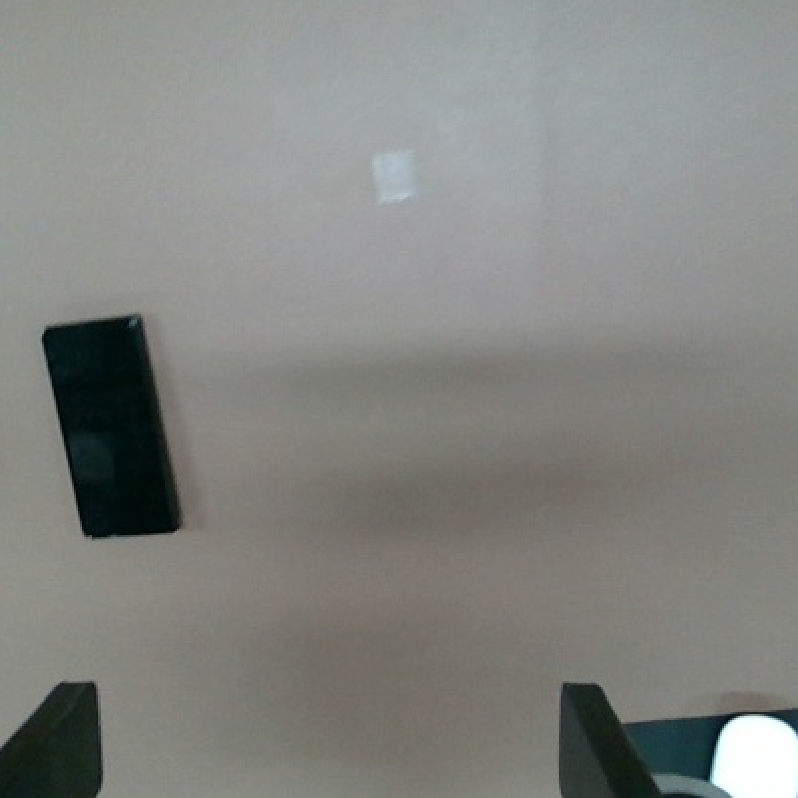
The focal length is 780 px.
Input: What forward distance along the approach axis separates the fingertips from the long slim black phone (meters)?
Output: 0.384
Input: Looking through the gripper camera, what's the vertical distance between the gripper's aim line and the long slim black phone (meters)? Count down as positive.
Output: -0.017
Input: Give the horizontal offset in the image from the fingertips to the long slim black phone. Measure in meters. Use signs: + is right.
Output: -0.178
